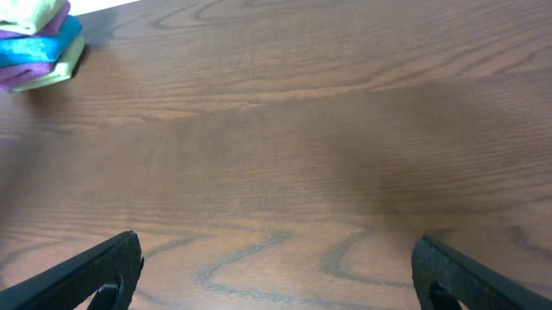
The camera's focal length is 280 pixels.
Please determine whether the spot at pixel [268, 139] is closer to the camera than the spot at pixel [45, 43]. Answer yes or no.
yes
What's the 3D distance the spot at pixel [58, 86] to the spot at pixel [186, 21]? Roughly is fine.
281 mm
Please identify which of the spot at pixel [272, 235] and the spot at pixel [186, 21] is nearest the camera.
the spot at pixel [272, 235]
Give me the depth of the spot at pixel [457, 117]. Roughly is fine.
318 mm
